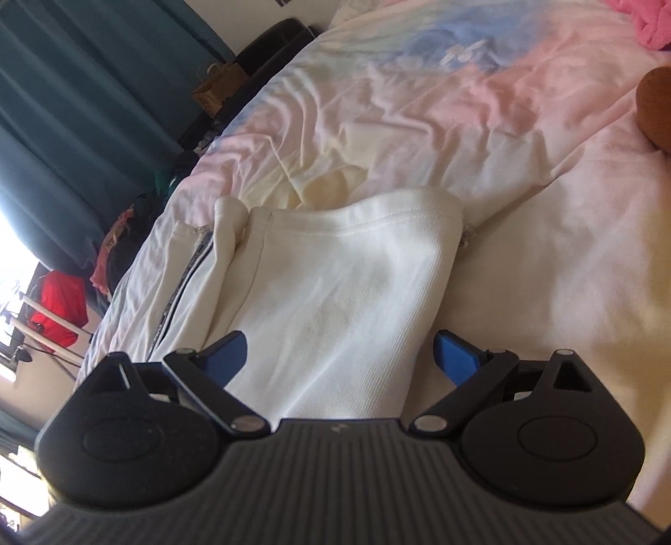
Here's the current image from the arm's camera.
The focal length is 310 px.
Query: Find the bed cover. Give the pixel, then the depth in cm. Answer "none" if you can't see it.
Result: [420, 125], 28.3 centimeters
Query: Quick one: depth of the point at [374, 116]?
Result: 34.5 centimeters.
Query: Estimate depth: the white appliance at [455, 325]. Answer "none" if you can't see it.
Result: none
